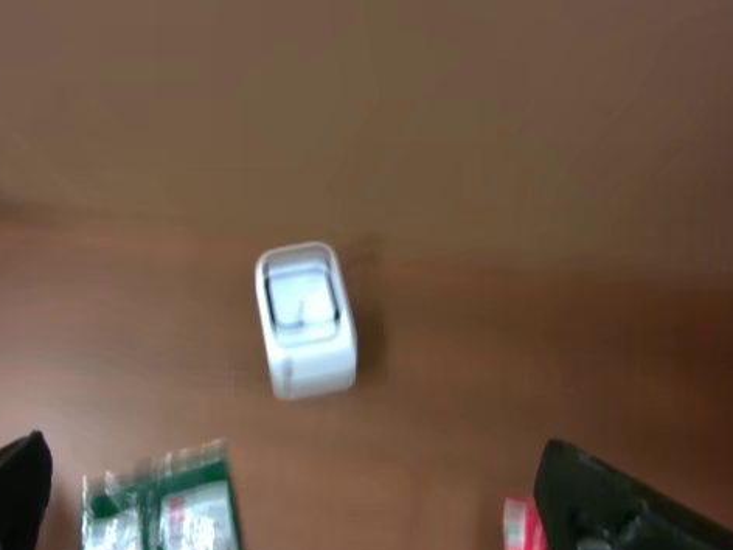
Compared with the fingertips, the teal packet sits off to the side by 126 mm to the left.
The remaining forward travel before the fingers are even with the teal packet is 258 mm.
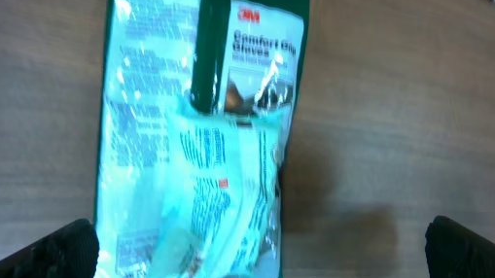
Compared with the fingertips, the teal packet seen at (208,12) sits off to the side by 35 mm to the left.
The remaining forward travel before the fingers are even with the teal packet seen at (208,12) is 148 mm.
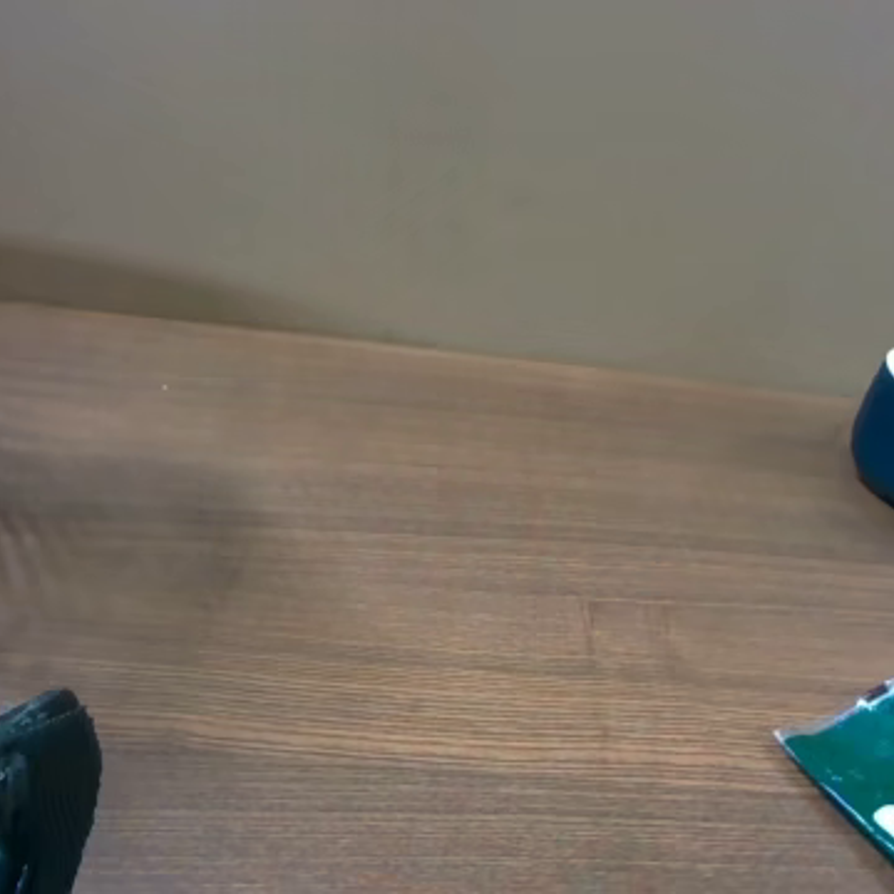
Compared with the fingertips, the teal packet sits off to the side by 143 mm to the right.
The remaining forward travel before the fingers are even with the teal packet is 169 mm.
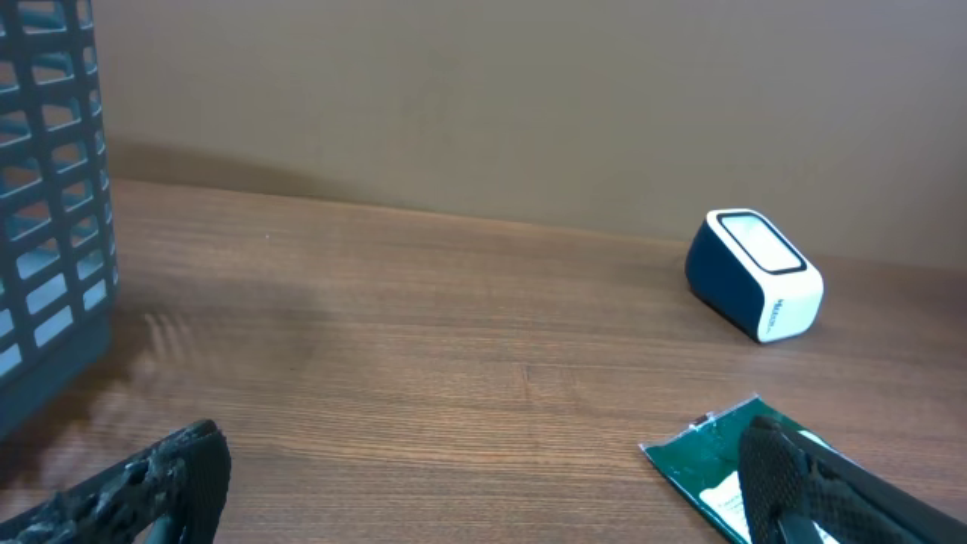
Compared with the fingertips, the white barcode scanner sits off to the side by 249 mm to the right.
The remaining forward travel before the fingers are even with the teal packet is 169 mm.
